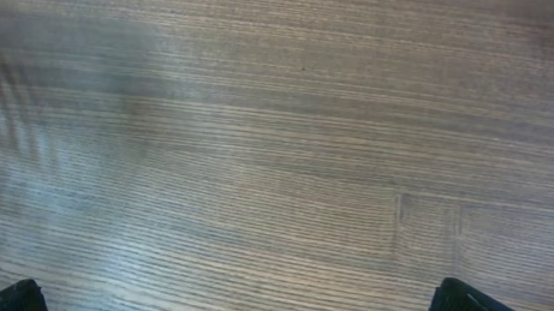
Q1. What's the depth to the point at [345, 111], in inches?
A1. Estimated at 10.5 in.

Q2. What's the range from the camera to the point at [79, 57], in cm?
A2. Its depth is about 26.5 cm.

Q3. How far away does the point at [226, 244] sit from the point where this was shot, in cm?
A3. The point at [226, 244] sits about 23.2 cm away.

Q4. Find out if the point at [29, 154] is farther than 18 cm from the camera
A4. Yes

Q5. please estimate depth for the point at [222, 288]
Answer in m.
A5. Estimated at 0.224 m.

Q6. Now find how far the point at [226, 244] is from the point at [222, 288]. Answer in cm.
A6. Approximately 2.6 cm.

